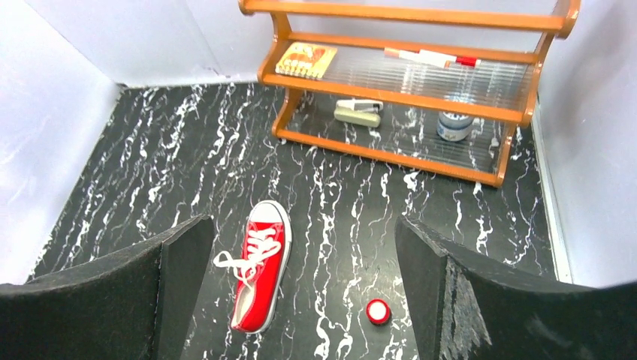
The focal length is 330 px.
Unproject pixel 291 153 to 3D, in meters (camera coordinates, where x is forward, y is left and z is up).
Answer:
(0.758, 0.065, 0.070)

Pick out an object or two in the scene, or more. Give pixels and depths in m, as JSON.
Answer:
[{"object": "sneaker", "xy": [259, 273], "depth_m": 0.590}]

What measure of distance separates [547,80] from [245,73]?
0.714m

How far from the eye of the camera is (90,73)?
3.123ft

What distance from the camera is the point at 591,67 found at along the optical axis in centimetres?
50.1

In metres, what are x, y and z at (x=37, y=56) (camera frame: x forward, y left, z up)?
(0.814, 0.712, 0.321)

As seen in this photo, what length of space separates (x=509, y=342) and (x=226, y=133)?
0.829 meters

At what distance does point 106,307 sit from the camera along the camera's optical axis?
2.87 inches

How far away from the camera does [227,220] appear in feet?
2.343

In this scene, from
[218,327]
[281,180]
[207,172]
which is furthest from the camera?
[207,172]

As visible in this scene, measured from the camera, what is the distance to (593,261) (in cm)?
48.4

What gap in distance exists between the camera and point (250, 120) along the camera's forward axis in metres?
0.830

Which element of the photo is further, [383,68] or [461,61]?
[383,68]

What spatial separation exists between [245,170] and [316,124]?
201 millimetres

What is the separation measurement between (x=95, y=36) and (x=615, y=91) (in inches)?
44.25

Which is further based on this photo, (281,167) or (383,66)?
(281,167)

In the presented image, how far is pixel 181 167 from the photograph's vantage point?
81.0cm

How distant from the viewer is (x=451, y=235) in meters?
0.597
